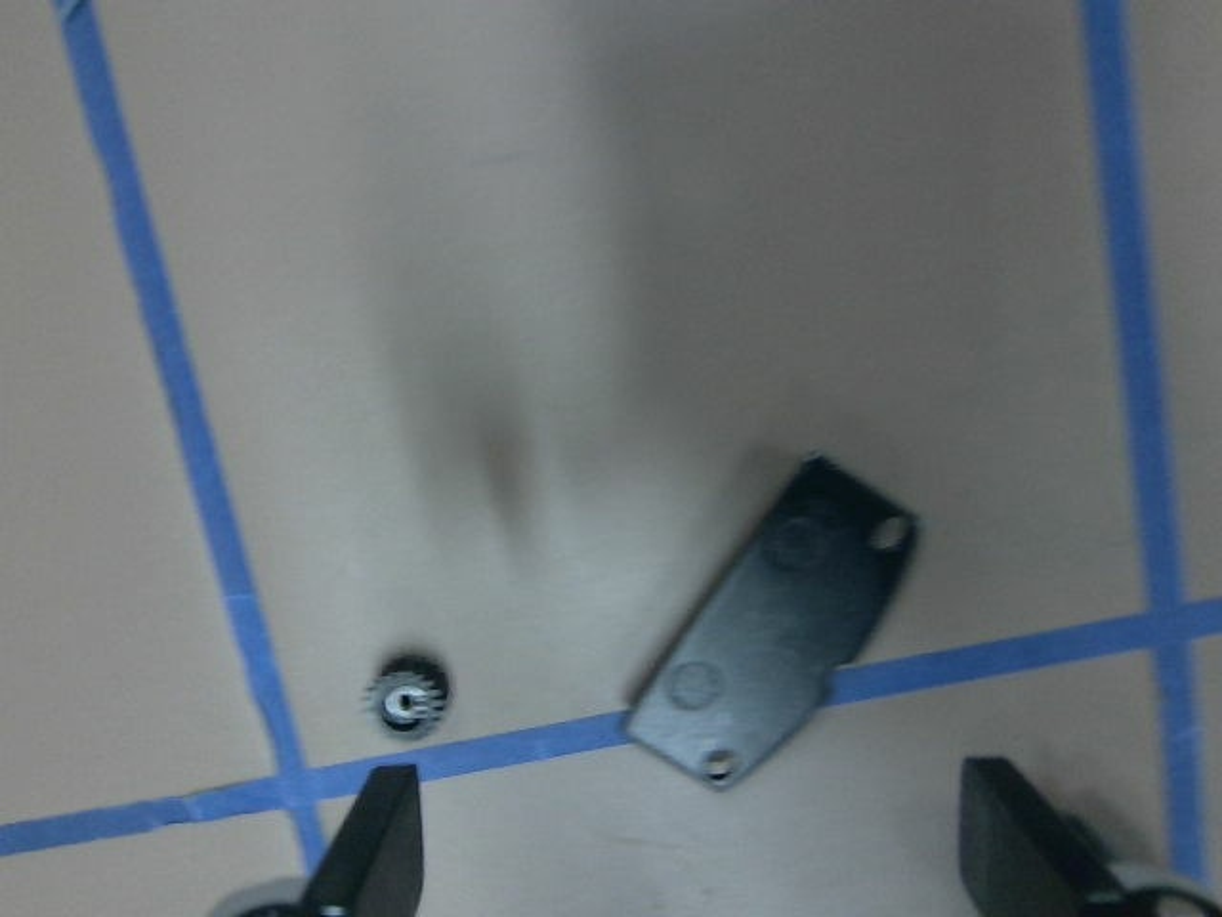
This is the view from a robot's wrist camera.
* **depth of the gear located at (409, 696) (cm):** 24.9
* **the gear located at (409, 696) est. width (cm):** 2.1
